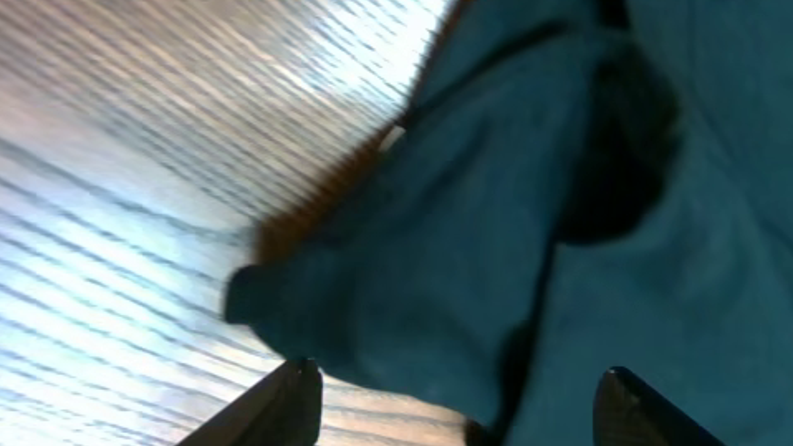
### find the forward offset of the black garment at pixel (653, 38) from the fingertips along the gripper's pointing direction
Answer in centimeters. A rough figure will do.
about 10 centimeters

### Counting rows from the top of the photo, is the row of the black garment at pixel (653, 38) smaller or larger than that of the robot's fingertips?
smaller

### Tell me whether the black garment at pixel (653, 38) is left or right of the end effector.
right

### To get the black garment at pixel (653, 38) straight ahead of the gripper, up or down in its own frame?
up

